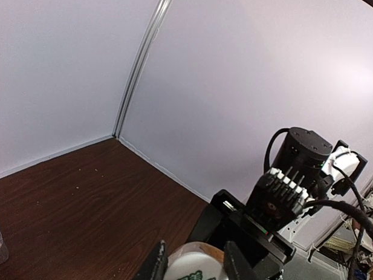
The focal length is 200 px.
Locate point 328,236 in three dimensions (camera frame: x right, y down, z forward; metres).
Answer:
(0.561, 0.381, 0.605)

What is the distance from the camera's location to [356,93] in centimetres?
49.2

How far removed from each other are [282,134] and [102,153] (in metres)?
0.662

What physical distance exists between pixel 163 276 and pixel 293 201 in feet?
0.321

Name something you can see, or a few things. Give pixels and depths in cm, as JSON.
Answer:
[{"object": "cap", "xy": [197, 271], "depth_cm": 8.0}]

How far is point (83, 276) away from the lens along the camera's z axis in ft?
1.098

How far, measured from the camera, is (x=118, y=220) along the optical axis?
515 mm

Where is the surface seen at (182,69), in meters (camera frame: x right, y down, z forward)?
(-0.017, -0.264, 0.736)

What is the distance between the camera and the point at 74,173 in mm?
592

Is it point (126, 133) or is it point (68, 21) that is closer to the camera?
point (68, 21)

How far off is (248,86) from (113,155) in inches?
22.13

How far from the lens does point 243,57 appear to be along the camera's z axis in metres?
0.633

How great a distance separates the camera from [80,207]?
0.494 meters

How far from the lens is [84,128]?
2.369ft

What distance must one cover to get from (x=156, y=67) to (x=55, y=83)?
399mm

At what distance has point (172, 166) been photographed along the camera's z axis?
0.842 m

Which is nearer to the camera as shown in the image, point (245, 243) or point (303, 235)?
point (245, 243)

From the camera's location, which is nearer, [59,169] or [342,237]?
[59,169]
